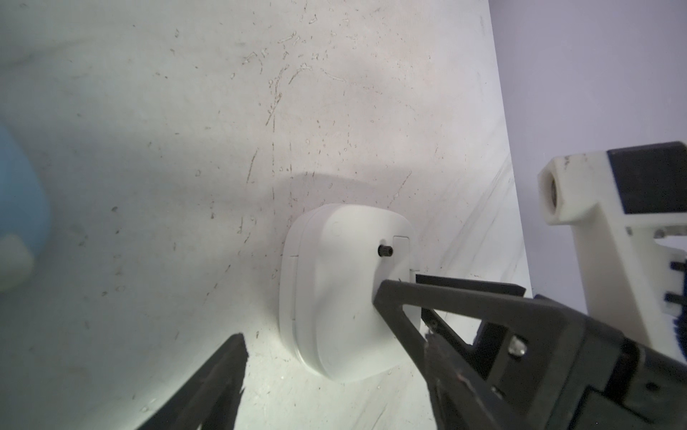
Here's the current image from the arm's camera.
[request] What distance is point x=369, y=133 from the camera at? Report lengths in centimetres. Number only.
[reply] 20.9
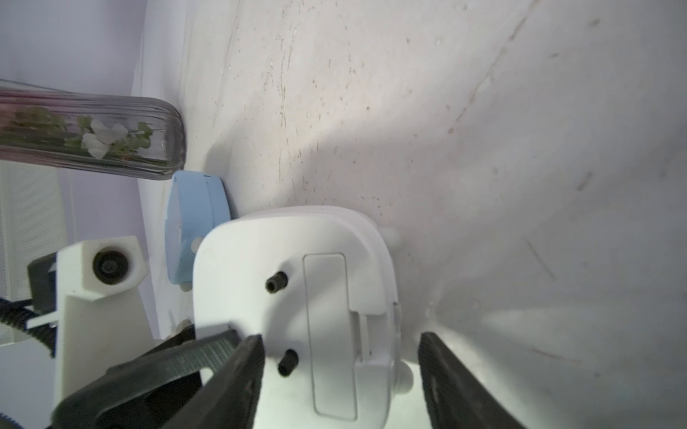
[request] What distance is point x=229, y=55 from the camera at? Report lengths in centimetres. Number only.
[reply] 21.9
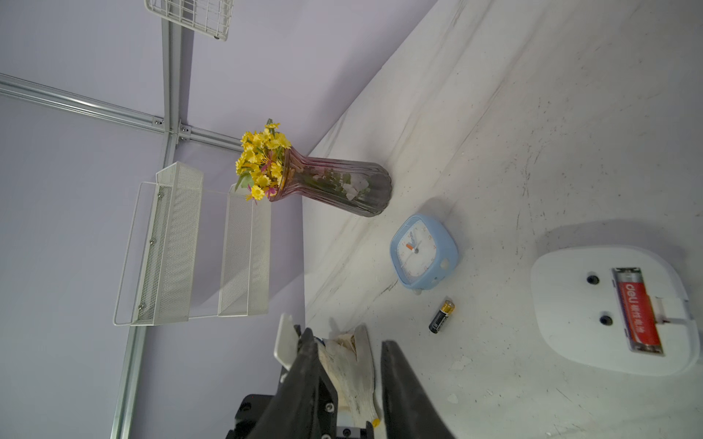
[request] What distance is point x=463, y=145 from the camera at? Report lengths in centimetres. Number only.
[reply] 36.0
